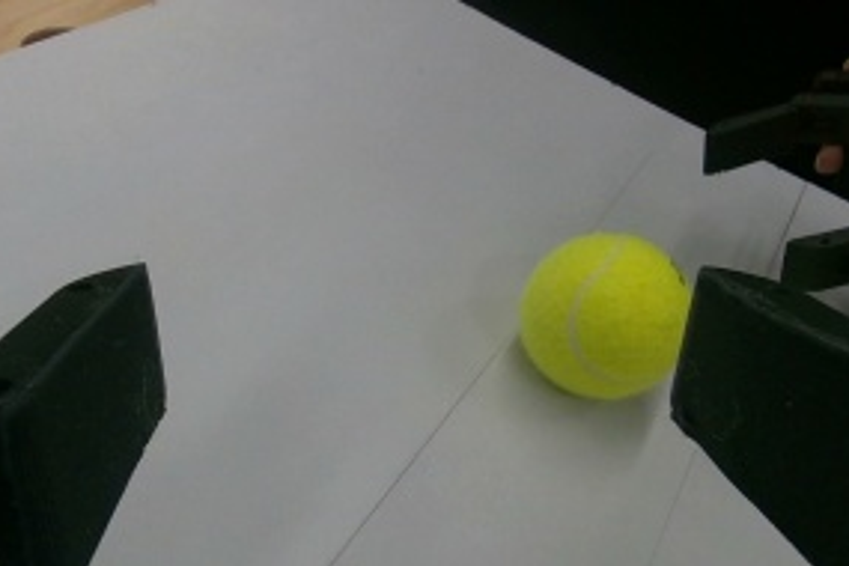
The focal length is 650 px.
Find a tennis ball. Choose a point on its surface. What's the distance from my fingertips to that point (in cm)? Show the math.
Where the fingertips would meet: pixel (406, 329), depth ≈ 10.8 cm
Tennis ball: pixel (603, 308), depth ≈ 23.4 cm
Forward = object depth − fingertip depth = 23.4 − 10.8 = 12.6 cm
Right of the fingertips ≈ 7.7 cm
Down from the fingertips ≈ -1.3 cm
Total distance = √(forward² + right² + down²) = √(12.6² + 7.7² + (-1.3)²) = 14.8 cm
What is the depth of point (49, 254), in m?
0.262
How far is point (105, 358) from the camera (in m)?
0.083
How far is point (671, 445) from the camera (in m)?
0.275
